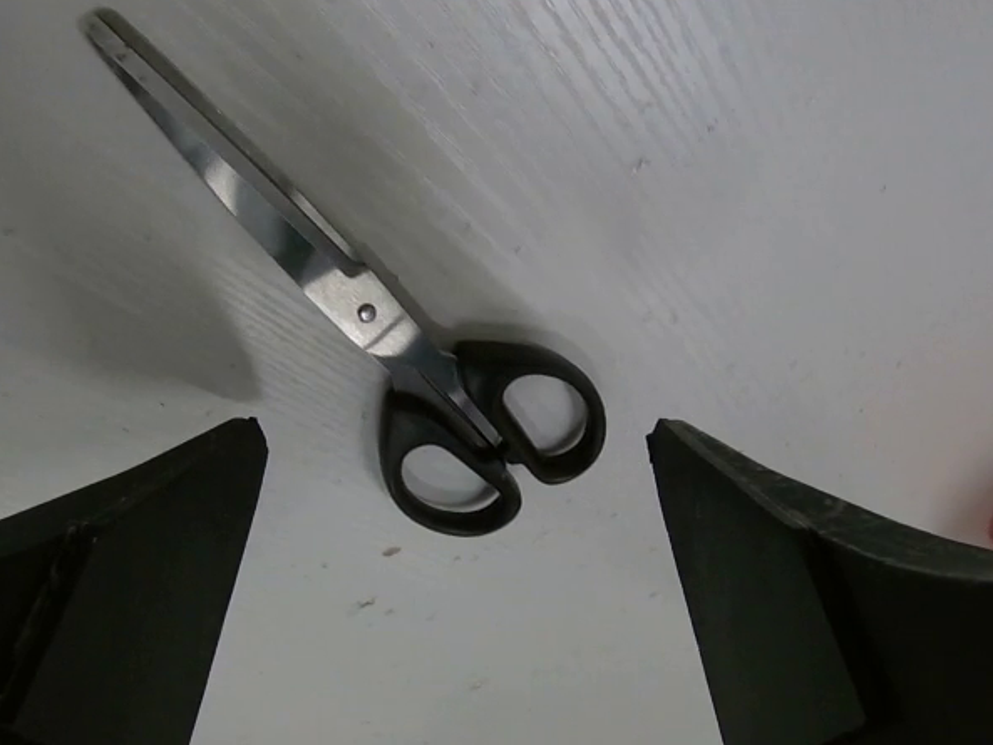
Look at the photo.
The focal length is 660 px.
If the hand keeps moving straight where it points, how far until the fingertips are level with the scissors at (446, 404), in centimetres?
1.6 centimetres
